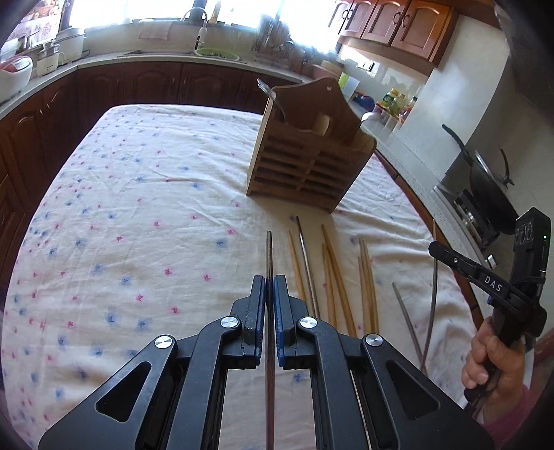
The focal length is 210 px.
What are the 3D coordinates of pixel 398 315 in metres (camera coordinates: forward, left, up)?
(0.241, -0.186, -0.125)

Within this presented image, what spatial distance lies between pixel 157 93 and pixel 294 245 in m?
1.272

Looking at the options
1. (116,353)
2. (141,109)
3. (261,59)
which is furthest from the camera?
(261,59)

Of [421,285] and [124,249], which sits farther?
[421,285]

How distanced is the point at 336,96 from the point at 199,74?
109.8 cm

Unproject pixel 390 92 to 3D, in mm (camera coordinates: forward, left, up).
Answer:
(994, -789, 857)

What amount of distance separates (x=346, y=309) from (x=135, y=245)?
247 millimetres

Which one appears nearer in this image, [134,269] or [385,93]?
[134,269]

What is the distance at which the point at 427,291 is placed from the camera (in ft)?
0.956

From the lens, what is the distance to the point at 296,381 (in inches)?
6.29

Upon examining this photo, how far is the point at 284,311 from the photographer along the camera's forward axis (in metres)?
0.079

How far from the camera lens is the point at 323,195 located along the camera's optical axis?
0.312 metres

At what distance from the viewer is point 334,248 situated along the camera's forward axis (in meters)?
0.288

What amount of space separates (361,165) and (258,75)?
113.4 cm

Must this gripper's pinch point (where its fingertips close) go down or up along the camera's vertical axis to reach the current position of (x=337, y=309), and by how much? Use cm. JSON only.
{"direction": "down", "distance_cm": 6.0}

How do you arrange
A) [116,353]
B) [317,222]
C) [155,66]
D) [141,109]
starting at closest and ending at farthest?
[116,353], [317,222], [141,109], [155,66]

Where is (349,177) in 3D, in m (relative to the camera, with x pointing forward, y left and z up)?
(0.286, -0.119, 0.072)

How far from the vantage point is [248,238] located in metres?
0.253

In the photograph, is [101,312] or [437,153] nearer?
[101,312]

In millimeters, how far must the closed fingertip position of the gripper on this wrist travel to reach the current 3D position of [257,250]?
117

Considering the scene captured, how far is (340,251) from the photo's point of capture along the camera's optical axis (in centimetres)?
28.7

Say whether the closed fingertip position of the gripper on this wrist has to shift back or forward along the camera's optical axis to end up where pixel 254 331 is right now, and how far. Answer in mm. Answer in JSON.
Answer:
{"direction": "back", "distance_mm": 60}

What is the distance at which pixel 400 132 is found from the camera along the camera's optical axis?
835 mm

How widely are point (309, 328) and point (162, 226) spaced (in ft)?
0.684

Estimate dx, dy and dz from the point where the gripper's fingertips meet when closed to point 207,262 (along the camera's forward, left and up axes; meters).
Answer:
(0.085, 0.061, -0.002)

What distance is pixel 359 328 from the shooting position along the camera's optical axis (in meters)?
0.215

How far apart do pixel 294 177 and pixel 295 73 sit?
4.956 feet
